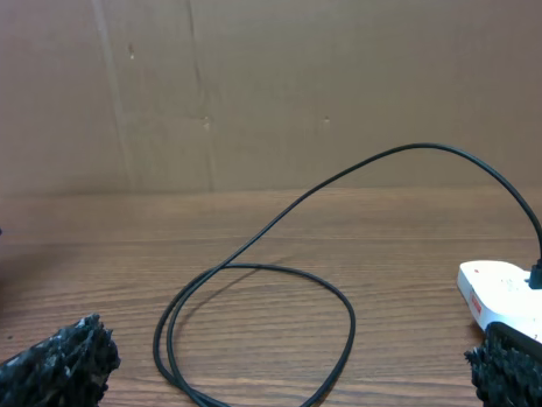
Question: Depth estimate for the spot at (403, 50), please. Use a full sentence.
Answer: The estimated depth of the spot at (403, 50) from the camera is 53.8 centimeters.

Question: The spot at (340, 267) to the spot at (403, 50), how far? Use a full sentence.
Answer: distance from the spot at (340, 267) to the spot at (403, 50) is roughly 33.7 centimeters

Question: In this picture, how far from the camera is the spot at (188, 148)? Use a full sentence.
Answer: Seen from the camera, the spot at (188, 148) lies at a depth of 63.7 centimeters.

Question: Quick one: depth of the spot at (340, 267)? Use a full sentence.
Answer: From the viewpoint of this photo, the spot at (340, 267) is 42.6 centimeters away.

